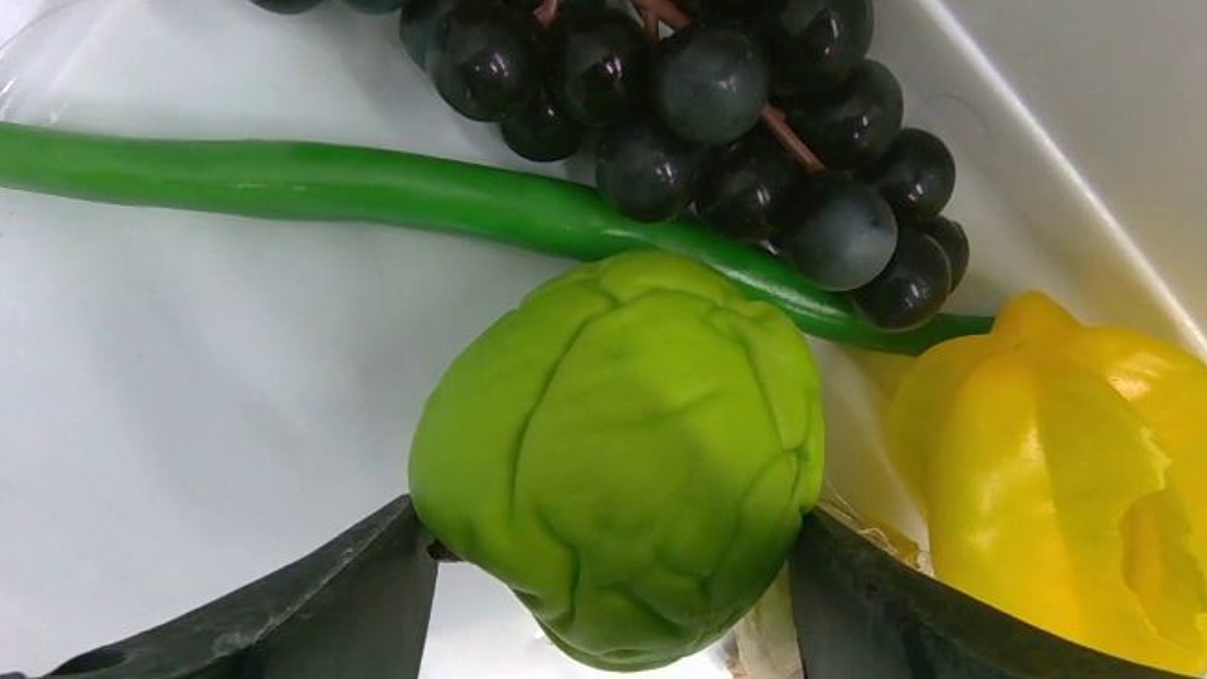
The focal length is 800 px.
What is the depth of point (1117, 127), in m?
0.129
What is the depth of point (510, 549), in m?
0.117
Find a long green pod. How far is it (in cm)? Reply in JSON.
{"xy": [264, 179], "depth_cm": 14.2}
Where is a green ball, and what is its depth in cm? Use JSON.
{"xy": [615, 464], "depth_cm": 11.4}
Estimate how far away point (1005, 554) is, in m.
0.138
